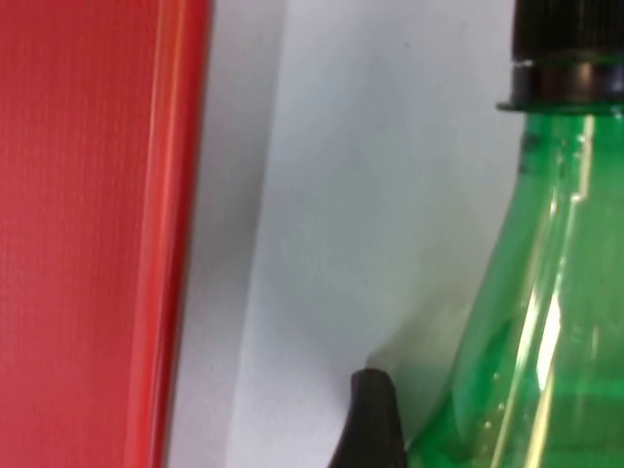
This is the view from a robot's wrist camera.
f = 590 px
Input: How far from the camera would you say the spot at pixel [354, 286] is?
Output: 11.8 cm
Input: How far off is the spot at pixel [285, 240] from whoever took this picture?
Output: 11.6 cm
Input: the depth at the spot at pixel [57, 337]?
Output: 12.1 cm
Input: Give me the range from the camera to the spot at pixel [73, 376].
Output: 12.3 cm
